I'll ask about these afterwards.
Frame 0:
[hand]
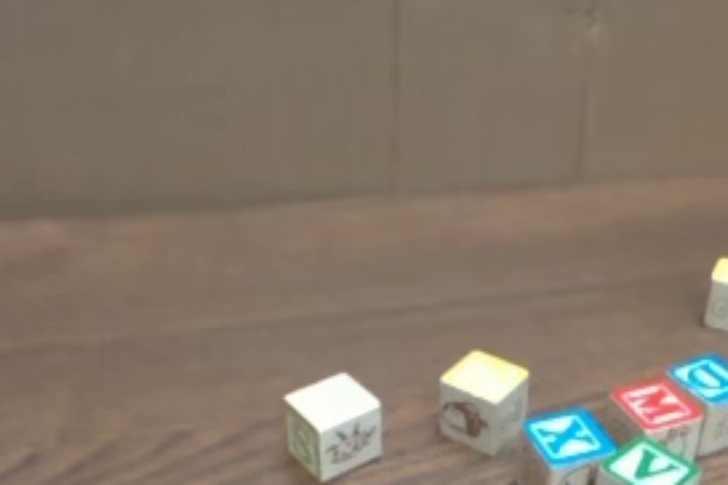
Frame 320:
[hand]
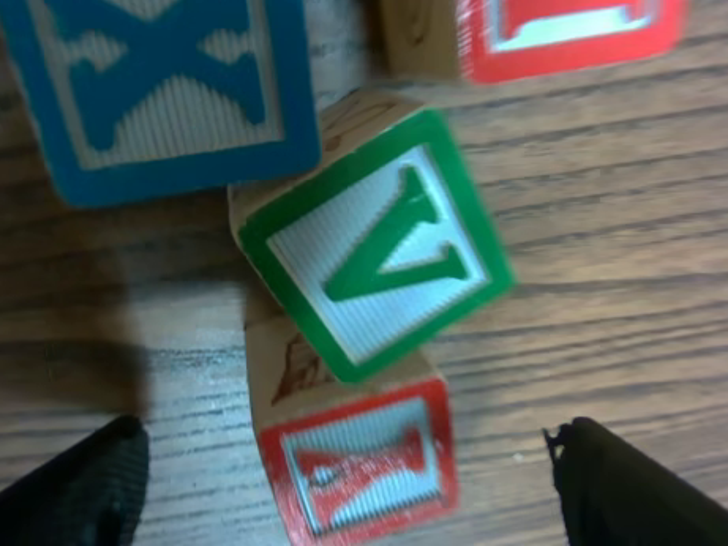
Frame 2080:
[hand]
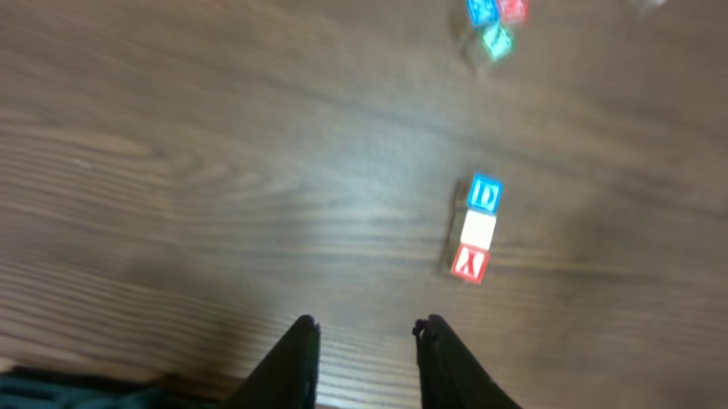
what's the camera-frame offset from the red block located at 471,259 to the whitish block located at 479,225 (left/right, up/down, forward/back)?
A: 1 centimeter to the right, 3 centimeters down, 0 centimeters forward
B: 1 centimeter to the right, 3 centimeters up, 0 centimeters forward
B
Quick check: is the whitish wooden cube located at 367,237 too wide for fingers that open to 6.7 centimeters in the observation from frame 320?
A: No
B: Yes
A
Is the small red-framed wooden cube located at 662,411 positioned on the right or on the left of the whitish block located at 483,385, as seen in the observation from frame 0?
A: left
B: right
B
